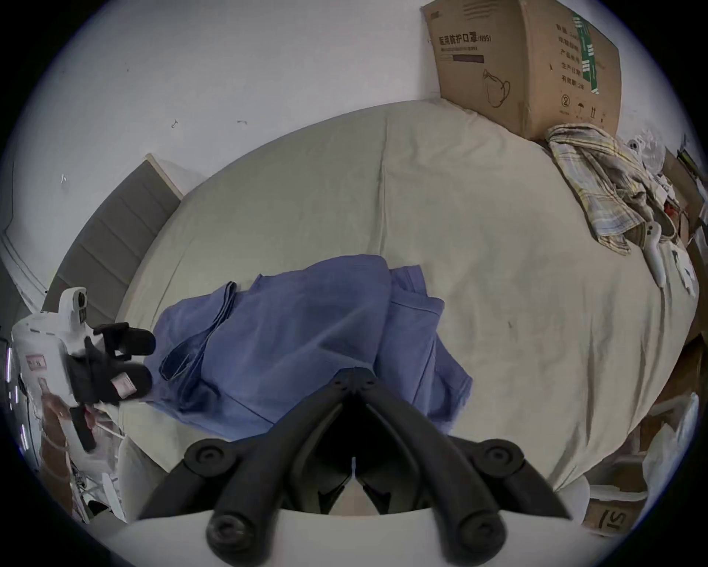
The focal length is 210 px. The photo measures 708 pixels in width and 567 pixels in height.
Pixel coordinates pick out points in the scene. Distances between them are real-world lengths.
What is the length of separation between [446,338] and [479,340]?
3.1 centimetres

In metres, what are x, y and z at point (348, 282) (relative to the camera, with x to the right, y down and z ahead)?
(-0.006, -0.001, 0.207)

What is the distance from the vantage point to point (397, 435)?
58mm

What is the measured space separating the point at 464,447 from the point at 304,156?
63.0 cm

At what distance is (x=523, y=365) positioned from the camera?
0.133m

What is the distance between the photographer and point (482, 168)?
11.23 inches

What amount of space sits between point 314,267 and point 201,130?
43.96 inches

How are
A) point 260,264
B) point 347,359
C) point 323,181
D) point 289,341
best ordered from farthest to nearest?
1. point 323,181
2. point 260,264
3. point 289,341
4. point 347,359

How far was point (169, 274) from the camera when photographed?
1.302 feet

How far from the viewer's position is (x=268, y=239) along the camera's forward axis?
321 mm

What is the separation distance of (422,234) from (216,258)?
363 millimetres

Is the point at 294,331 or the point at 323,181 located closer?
the point at 294,331

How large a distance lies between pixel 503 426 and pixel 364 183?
14.69 inches

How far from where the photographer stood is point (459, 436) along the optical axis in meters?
0.122

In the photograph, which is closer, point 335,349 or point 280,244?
point 335,349

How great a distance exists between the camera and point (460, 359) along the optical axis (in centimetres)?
15.5

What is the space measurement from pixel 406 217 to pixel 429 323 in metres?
0.153

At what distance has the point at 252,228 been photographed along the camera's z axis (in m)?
0.359

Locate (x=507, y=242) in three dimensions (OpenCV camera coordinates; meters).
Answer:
(0.180, -0.048, 0.201)

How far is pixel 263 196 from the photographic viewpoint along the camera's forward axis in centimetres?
42.4

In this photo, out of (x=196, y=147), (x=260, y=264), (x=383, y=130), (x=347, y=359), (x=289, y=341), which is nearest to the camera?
(x=347, y=359)

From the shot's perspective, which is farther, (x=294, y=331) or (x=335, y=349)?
(x=294, y=331)

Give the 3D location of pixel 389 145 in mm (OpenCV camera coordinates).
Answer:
(78, -308, 400)
